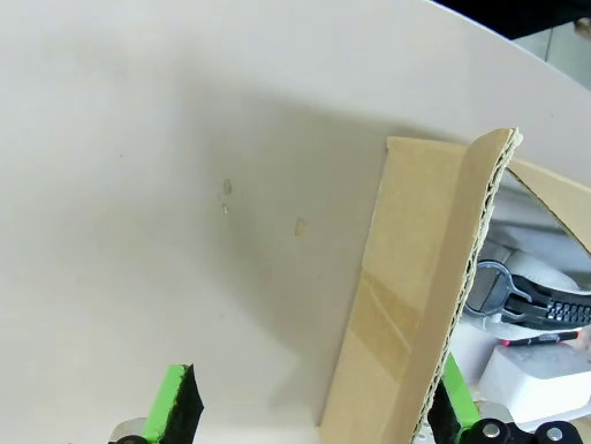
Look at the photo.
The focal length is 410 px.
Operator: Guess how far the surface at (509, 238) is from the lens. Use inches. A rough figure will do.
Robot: Depth: 14 in.
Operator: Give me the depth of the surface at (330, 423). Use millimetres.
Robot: Around 317 mm.
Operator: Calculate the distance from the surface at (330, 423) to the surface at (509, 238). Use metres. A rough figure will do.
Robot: Roughly 0.23 m in a straight line.
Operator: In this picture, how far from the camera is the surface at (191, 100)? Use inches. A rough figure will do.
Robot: About 10 in.
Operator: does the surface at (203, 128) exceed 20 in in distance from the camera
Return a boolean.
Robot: false
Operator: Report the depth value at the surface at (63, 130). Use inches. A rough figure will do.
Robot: The camera is 9 in from the surface at (63, 130).
